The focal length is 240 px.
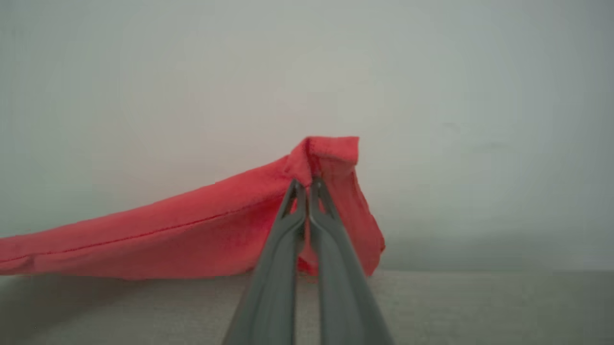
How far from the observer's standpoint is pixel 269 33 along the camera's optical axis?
10.06 inches

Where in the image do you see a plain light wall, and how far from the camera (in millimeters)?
[431, 86], 239 millimeters

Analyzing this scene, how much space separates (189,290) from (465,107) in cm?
35.1

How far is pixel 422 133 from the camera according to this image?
0.873 feet

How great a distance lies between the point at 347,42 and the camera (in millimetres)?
249

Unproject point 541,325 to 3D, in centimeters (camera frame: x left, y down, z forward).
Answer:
(-19.4, 12.7, 17.8)

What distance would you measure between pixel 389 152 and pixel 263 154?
157mm

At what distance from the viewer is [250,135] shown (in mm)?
288

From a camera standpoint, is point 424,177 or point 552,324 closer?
point 552,324

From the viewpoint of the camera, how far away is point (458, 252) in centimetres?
36.1

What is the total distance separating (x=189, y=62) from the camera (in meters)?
0.269

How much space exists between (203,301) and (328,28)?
310 mm

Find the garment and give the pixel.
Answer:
(192,230)

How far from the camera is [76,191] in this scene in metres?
0.376

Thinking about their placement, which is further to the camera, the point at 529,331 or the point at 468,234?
the point at 468,234

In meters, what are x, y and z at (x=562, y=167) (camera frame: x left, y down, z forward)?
(-0.311, -0.003, 0.268)

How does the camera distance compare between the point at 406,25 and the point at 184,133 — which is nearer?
the point at 406,25

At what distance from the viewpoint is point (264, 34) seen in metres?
0.256

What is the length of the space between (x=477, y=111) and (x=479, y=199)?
12.7 cm
